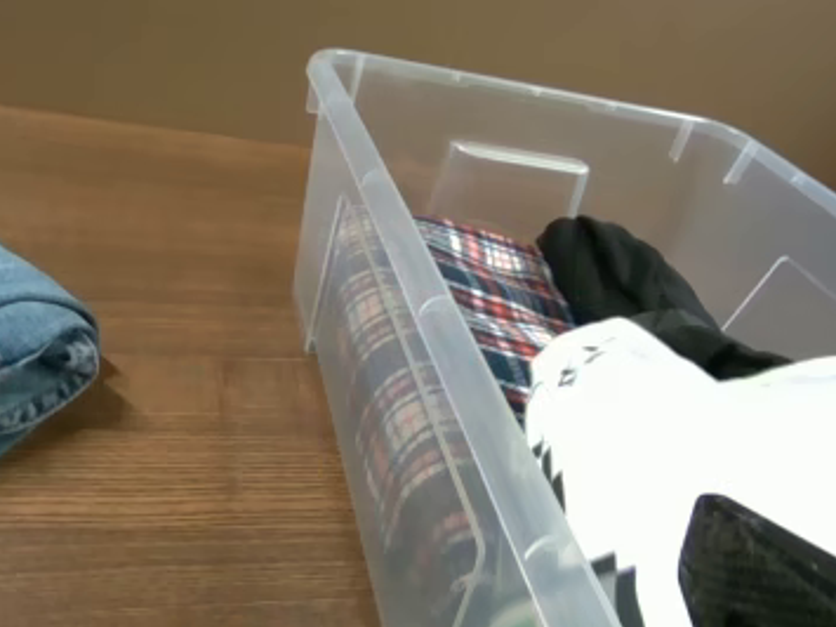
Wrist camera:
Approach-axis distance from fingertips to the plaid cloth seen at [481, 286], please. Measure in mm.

271 mm

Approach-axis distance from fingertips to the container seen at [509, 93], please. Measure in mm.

356 mm

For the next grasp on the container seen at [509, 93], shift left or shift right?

Right

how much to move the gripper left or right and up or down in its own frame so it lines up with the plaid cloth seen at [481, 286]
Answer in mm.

80 mm to the right, 108 mm down

